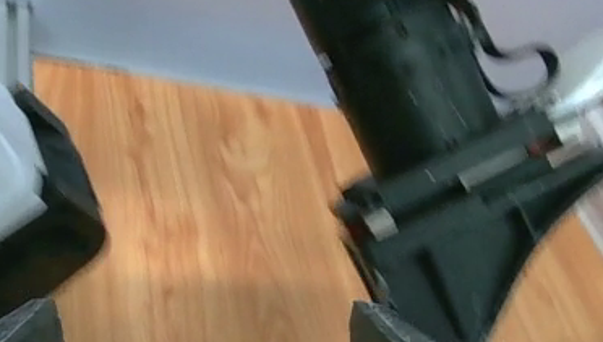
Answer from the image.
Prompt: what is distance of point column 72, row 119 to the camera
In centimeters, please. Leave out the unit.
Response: 52.5

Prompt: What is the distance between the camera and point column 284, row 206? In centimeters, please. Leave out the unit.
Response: 57.1

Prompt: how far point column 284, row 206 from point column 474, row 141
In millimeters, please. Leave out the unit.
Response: 307

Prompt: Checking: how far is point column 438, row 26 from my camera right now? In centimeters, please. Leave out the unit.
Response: 28.0

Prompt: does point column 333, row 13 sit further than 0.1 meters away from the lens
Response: Yes

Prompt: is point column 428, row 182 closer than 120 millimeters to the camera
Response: No

